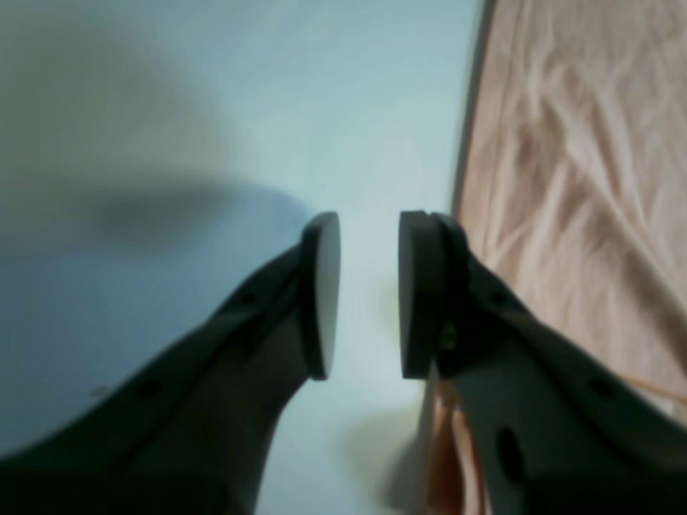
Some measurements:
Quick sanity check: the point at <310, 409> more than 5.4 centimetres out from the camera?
yep
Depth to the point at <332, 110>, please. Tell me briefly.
The depth is 14.6 centimetres.
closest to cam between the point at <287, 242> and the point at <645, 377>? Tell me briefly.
The point at <287, 242> is closer.
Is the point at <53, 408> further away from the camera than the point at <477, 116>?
nope
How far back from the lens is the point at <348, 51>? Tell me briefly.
I'd estimate 15.1 centimetres.
